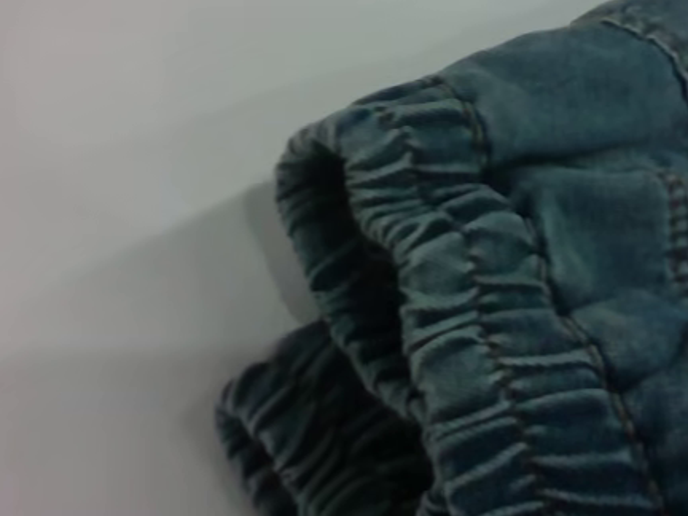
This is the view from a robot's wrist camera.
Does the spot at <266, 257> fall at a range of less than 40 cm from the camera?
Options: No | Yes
Yes
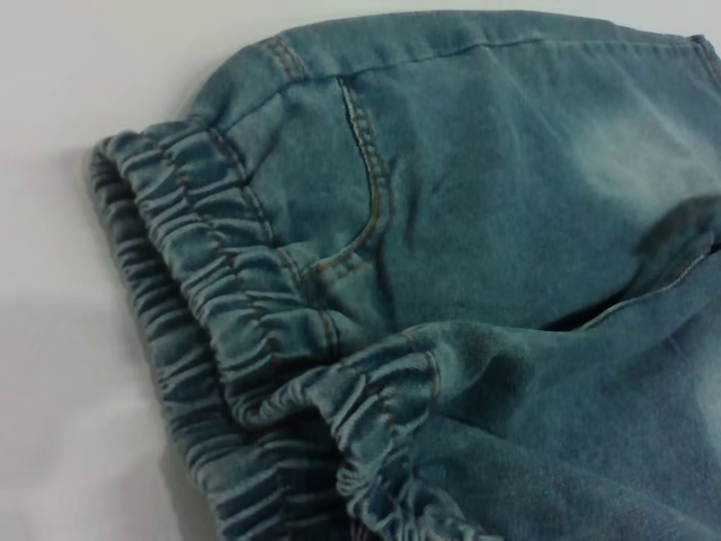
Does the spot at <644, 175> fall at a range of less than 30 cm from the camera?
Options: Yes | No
No
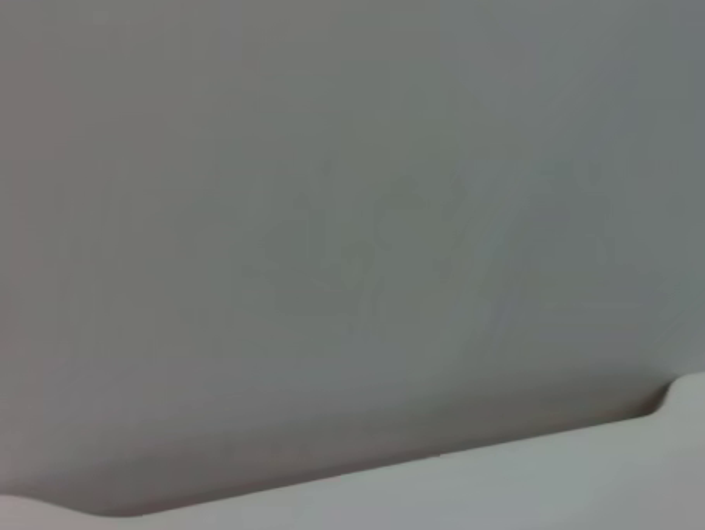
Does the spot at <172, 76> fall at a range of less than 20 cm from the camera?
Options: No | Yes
No
